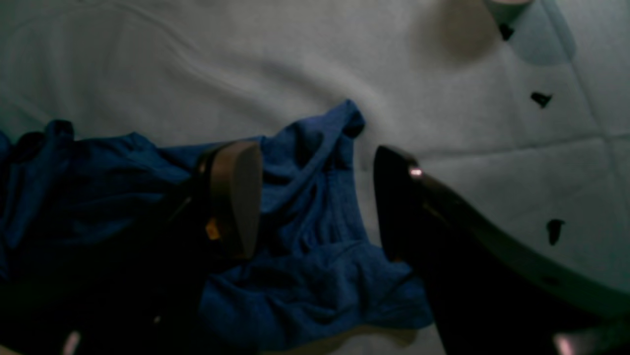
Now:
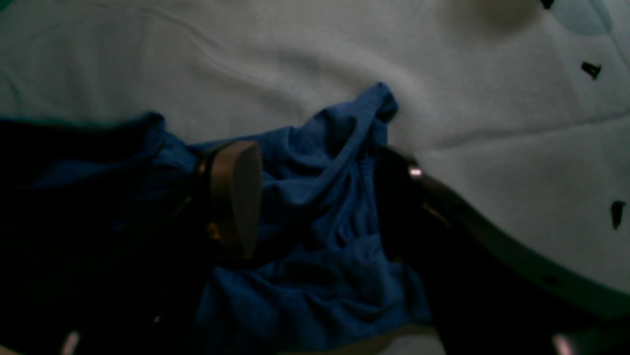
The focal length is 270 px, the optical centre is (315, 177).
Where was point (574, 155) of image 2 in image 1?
[515, 176]
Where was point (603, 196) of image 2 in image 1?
[540, 214]
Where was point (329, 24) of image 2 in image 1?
[305, 38]
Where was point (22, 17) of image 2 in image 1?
out of view
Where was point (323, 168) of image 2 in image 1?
[290, 178]
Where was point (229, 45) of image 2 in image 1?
[206, 50]
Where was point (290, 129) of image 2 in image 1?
[262, 138]
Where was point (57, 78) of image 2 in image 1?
[24, 70]
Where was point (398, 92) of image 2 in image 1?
[365, 109]
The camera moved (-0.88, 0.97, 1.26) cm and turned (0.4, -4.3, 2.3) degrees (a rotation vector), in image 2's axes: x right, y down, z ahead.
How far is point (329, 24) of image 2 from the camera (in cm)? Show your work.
In image 1: (305, 38)
Lens distortion: small
Without the rotation = (305, 38) rotated by (-0.4, 4.3, -2.3) degrees = (320, 41)
Shift in y = 41 - 24 = 17 px
Pixels from centre = 41 - 177 = -136 px
Depth = (focal length * move down - pixels from centre * move ahead) / shift = (270 * 0.97 - (-136) * 1.26) / 17 = (261.9 - (-171.36)) / 17 = 433.26 / 17 = 25.5 cm
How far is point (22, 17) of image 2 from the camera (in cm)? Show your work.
In image 1: out of view, so can't triangulate
Depth: about 33.6 cm
